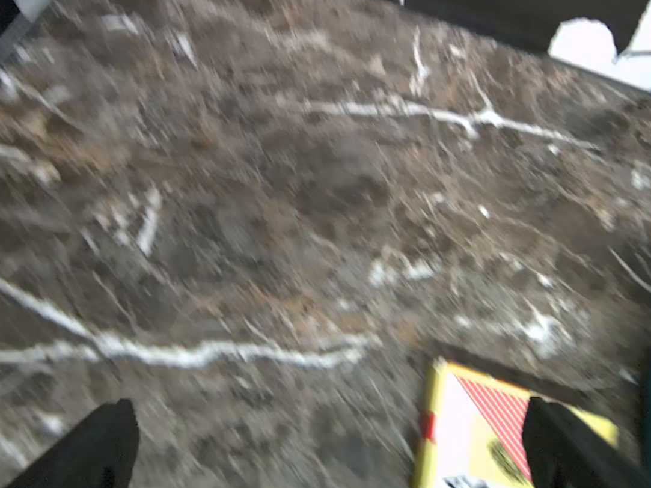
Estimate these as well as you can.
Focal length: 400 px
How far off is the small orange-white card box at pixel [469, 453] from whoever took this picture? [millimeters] 226
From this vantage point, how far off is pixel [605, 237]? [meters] 0.311
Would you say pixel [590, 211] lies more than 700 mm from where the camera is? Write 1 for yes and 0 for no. 0
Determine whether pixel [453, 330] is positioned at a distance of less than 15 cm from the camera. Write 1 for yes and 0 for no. 0
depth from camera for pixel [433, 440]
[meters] 0.225
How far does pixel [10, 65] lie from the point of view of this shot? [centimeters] 26.6
